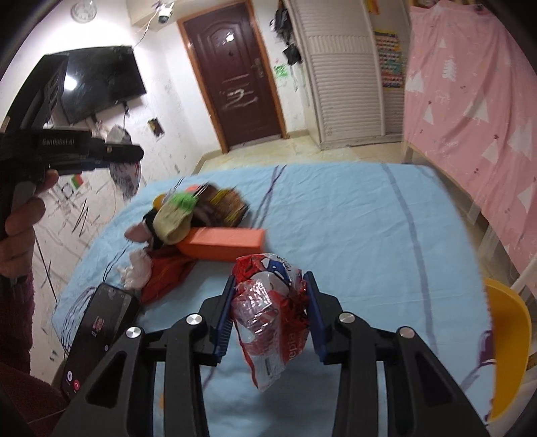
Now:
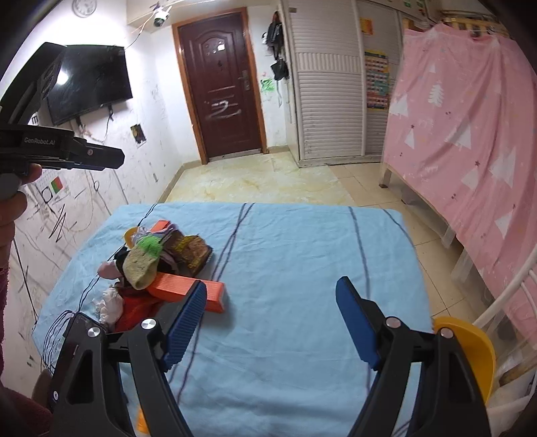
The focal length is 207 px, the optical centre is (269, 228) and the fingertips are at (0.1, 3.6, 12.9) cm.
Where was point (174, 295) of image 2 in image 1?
[210, 249]
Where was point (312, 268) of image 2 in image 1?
[356, 215]
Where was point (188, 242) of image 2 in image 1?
[224, 196]
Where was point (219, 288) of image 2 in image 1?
[260, 235]
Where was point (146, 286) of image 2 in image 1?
[179, 240]
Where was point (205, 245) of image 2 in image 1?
[241, 200]
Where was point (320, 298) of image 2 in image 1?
[369, 242]
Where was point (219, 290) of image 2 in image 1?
[261, 237]
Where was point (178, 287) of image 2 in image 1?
[215, 239]
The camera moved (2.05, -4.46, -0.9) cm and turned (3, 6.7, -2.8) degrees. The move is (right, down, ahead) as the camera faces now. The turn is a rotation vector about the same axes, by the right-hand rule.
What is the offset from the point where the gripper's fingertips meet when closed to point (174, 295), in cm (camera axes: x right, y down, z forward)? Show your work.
Same point in image 1: (210, 249)
Lens distortion: too large to triangulate
Depth by eye ≈ 18.7 cm
Right of the camera ≈ -9.7 cm
Down from the camera ≈ 6.8 cm
Offset = (right, down, depth) - fingertips = (-9.7, 6.8, 18.7) - (0.1, 3.6, 12.9) = (-9.8, 3.2, 5.8) cm
Between the fingers? no
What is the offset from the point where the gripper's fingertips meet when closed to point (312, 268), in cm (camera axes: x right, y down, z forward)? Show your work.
Same point in image 1: (356, 215)
Lens distortion: small
Corrected for the turn = (356, 215) rotated by (-3, -6.7, 2.8) degrees = (329, 230)
Shift in y = 230 - 268 = -38 px
Pixels from centre = 230 - 228 = 2 px
Depth = (focal length × move down - pixels from centre × move ahead) / shift = (207 × (-4.46) - 2 × (-0.9)) / (-38) = (-923.22 - (-1.8)) / (-38) = -921.42 / (-38) = 24.2 cm
Right of the camera ≈ 5.2 cm
Down from the camera ≈ 4.7 cm
Offset = (right, down, depth) - fingertips = (5.2, 4.7, 24.2) - (0.1, 3.6, 12.9) = (5.1, 1.1, 11.3) cm
Between the fingers? no
